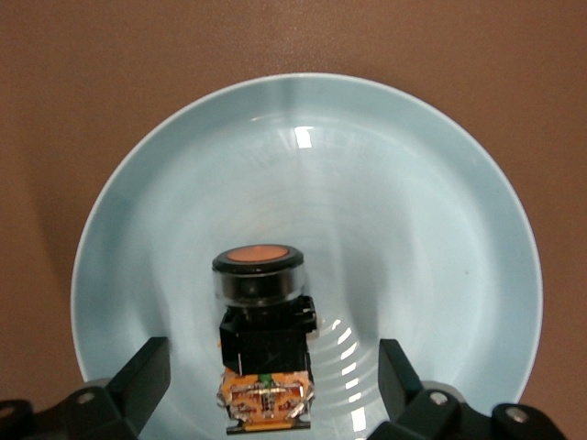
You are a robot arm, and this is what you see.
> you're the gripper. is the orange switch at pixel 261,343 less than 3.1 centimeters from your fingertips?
Nope.
